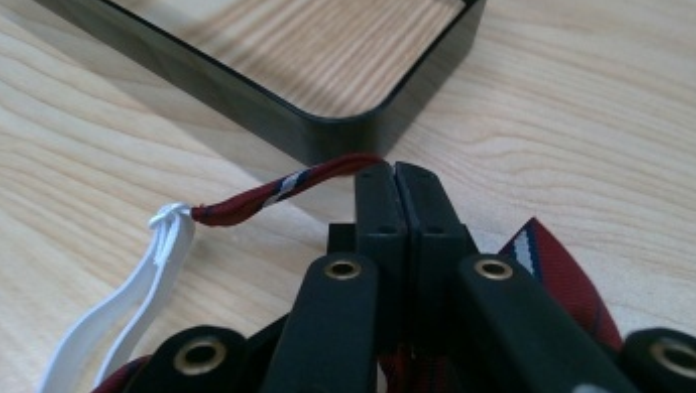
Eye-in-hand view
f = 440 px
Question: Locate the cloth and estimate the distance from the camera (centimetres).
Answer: 277,188, 12.0 cm

